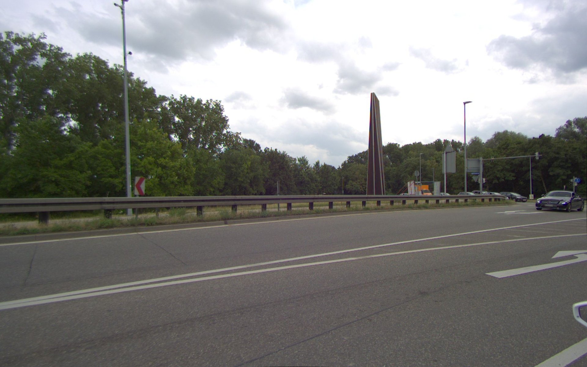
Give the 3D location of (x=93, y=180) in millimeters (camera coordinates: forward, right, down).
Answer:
(45089, -30370, -744)

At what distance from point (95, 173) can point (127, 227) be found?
46001 millimetres

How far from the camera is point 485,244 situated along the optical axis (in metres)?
7.37

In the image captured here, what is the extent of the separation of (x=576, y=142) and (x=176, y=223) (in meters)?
77.5

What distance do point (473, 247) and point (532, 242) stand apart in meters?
2.27

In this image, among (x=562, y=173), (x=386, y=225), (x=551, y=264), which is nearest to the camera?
(x=551, y=264)

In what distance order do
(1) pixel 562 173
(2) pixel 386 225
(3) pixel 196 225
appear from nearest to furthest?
(3) pixel 196 225 < (2) pixel 386 225 < (1) pixel 562 173

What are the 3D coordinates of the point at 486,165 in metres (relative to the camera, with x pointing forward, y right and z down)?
(64.67, 40.91, -4.17)

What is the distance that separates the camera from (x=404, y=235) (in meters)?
8.29

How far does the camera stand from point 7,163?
110ft

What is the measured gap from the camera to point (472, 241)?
7.80 m

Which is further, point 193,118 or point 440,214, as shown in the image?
point 193,118

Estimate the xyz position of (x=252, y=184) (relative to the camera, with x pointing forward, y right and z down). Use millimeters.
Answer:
(69083, -9815, -338)

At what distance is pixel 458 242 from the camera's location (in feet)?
24.6

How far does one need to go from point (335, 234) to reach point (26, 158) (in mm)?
43287

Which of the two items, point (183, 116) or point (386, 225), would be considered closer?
point (386, 225)

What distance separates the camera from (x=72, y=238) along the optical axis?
650 cm

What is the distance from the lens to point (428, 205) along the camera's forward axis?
1939 cm

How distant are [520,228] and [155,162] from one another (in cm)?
4788

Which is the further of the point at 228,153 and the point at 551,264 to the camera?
the point at 228,153

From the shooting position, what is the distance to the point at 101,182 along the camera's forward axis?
1982 inches

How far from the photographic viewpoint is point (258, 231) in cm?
800

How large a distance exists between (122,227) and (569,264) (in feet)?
32.1
